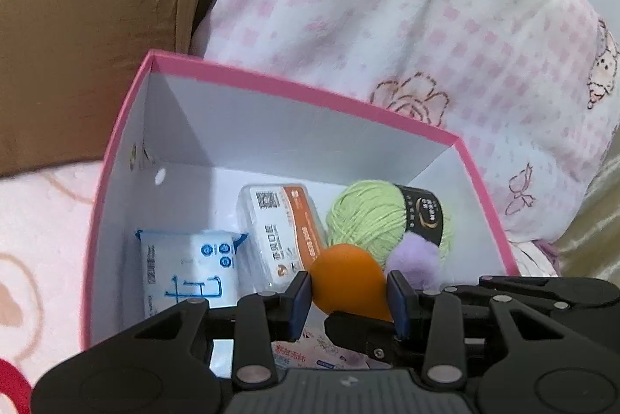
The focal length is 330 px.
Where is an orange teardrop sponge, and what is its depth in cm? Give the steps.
Pixel: (349, 282)
Edges: (348, 312), (355, 246)
Apparent size = √((355 - 348)² + (312 - 246)²) = 66 px
True size ≈ 3.2 cm
Depth = focal length × true size / apparent size = 330 × 3.2 / 66 = 16.0 cm
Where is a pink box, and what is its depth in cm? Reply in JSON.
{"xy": [199, 130], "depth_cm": 23.2}
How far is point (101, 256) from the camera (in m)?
0.115
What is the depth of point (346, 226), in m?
0.255
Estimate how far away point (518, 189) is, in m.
0.387
